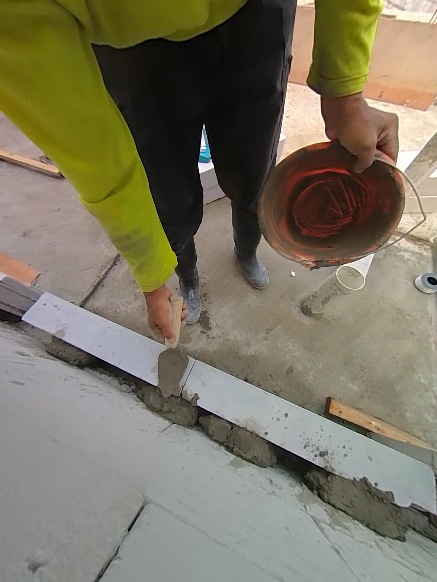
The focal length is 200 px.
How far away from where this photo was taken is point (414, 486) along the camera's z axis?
0.44 meters

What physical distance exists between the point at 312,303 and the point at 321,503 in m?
0.56

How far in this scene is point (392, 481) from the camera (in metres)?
0.44

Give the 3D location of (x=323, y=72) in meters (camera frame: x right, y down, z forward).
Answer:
(0.154, -0.321, 0.296)

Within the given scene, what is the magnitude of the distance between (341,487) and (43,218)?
1563 mm

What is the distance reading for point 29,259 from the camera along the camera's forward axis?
3.058ft

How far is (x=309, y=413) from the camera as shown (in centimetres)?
50.1

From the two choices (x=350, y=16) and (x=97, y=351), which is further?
(x=97, y=351)

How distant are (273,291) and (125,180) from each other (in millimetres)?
765

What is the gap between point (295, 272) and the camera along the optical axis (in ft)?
3.14

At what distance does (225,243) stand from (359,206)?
0.61 m

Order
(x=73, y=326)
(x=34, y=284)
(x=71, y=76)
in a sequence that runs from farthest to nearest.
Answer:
(x=34, y=284)
(x=73, y=326)
(x=71, y=76)

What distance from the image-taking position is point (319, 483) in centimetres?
45.5

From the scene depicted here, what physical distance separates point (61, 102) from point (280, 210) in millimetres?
457

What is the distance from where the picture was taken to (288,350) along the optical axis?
0.80 meters

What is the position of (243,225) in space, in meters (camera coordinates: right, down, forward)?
(0.089, -0.235, 0.726)

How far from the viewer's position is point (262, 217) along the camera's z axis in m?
0.46

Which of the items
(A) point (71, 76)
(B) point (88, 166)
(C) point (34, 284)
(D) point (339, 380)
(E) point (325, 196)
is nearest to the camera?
(A) point (71, 76)

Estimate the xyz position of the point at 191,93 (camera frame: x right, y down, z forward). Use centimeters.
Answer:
(-5.1, -36.8, 37.6)

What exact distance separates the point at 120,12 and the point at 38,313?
71.2 centimetres

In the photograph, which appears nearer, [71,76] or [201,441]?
[71,76]

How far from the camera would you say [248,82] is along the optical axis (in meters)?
0.35

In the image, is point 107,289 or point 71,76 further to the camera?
point 107,289
